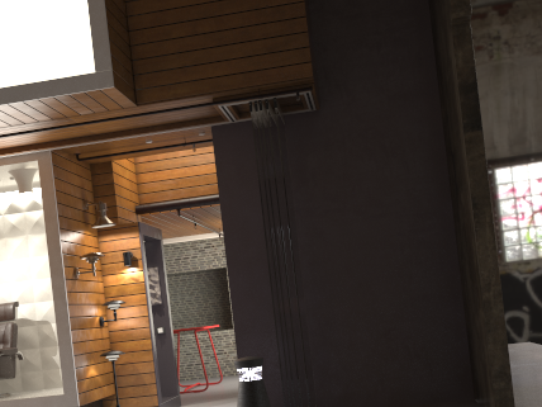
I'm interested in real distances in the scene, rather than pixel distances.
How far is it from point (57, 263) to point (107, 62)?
2896mm

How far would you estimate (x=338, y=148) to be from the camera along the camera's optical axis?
452 inches

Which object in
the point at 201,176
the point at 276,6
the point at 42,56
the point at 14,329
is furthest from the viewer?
the point at 201,176

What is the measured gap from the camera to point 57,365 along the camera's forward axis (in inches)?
515

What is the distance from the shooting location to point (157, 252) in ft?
47.4

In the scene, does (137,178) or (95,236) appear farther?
(137,178)

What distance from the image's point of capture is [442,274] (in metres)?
11.3

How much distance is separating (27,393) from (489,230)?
5.76 m

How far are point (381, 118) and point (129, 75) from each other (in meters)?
2.71

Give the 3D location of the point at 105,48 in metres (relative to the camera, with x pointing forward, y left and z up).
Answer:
(9.36, 1.37, 1.28)

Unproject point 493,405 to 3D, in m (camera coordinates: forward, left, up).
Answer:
(9.30, -1.80, -1.64)

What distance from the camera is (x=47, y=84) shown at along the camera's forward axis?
369 inches

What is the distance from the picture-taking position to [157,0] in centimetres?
1032

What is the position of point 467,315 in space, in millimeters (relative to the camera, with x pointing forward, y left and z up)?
(10848, -1846, -1061)

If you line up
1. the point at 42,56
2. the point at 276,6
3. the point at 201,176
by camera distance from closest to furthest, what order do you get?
the point at 276,6
the point at 42,56
the point at 201,176

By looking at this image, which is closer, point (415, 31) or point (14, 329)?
point (415, 31)

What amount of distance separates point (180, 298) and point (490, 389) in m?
13.0

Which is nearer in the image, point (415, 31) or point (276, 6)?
point (276, 6)

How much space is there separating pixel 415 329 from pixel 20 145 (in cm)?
439

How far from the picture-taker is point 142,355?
42.8 ft

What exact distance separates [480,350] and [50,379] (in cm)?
548

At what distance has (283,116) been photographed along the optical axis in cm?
1112

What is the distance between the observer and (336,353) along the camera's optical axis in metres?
11.3
